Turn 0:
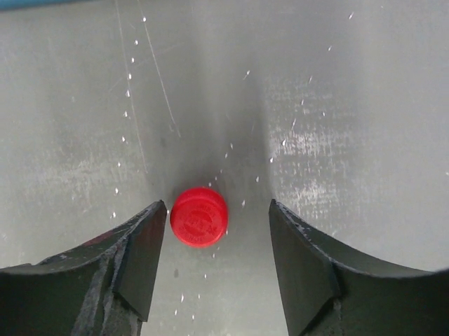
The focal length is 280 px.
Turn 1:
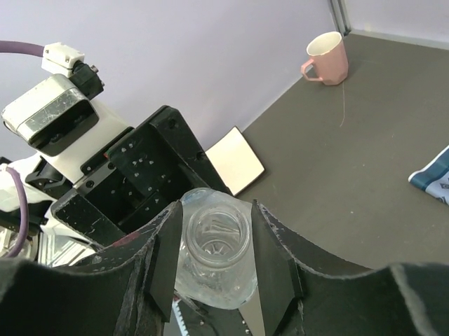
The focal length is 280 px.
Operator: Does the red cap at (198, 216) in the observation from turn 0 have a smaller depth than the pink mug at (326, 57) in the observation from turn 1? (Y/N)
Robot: Y
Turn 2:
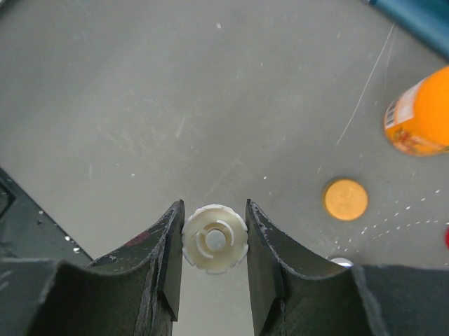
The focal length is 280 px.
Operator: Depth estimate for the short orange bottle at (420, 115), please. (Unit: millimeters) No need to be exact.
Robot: about 203 millimetres
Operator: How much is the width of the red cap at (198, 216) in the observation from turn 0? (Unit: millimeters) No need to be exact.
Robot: about 31 millimetres
